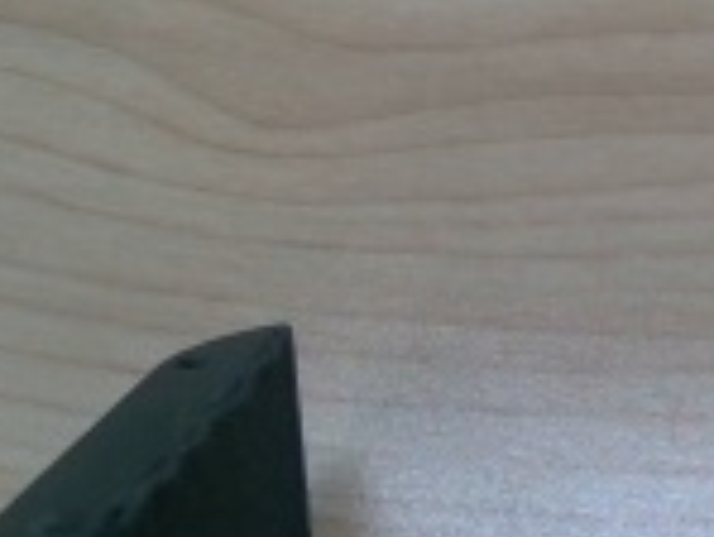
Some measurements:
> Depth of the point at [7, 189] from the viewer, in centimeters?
14 cm
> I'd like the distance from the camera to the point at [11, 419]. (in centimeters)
12 cm
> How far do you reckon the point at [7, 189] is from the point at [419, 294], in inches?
2 in
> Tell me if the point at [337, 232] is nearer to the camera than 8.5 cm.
no
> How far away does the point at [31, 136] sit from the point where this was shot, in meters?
0.14 m
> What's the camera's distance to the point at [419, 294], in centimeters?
12 cm
